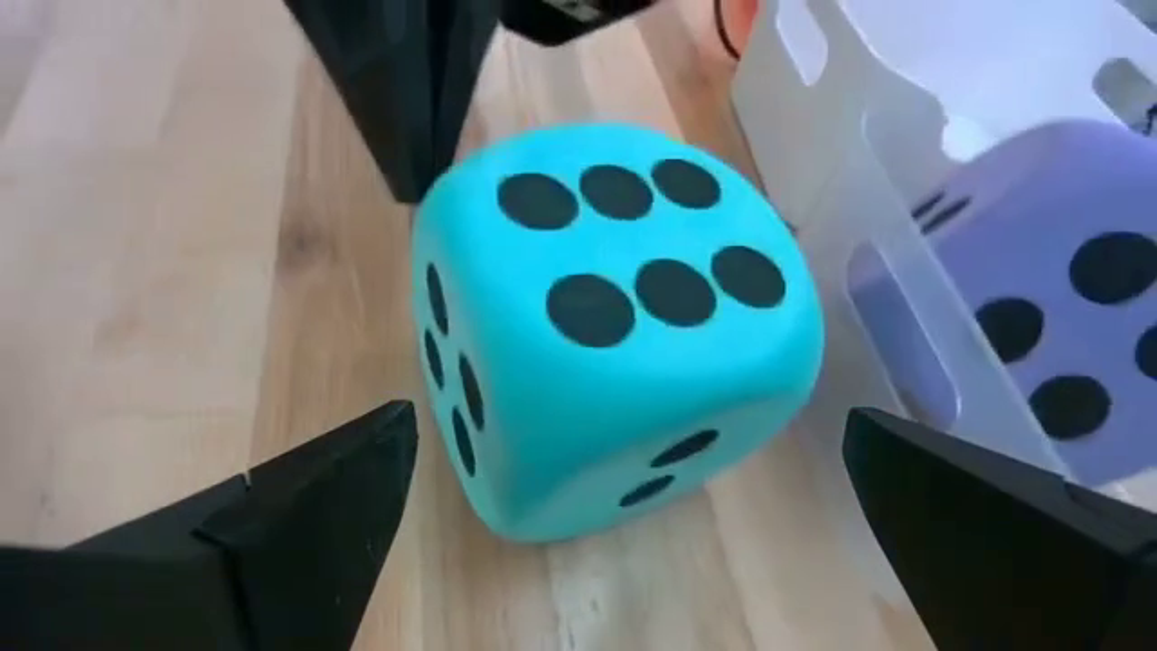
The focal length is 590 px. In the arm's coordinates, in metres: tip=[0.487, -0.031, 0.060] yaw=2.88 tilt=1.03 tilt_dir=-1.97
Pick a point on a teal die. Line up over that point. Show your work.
Teal die: pixel (606, 326)
Where the gripper would land: (636, 427)
Gap right in the picture: about -0.009 m
Gap up in the picture: about 0.012 m
Picture right, in the arm's axes = (cos(yaw), sin(yaw)) = (cos(2.88), sin(2.88)) = (-0.966, 0.259)
Picture up, in the arm's axes = (-sin(yaw), cos(yaw)) = (-0.259, -0.966)
Move = gap right * picture right + gap up * picture up = -0.009 * (-0.966, 0.259) + 0.012 * (-0.259, -0.966) = (0.006, -0.014) m
Goal = tip + move = (0.487, -0.031) + (0.006, -0.014) = (0.493, -0.045) m
Length of the move = sqrt(0.006^2 + (-0.014)^2) = 0.015 m
Lined up before moving (within 0.02 m)? 0.015 < 0.02, so yes
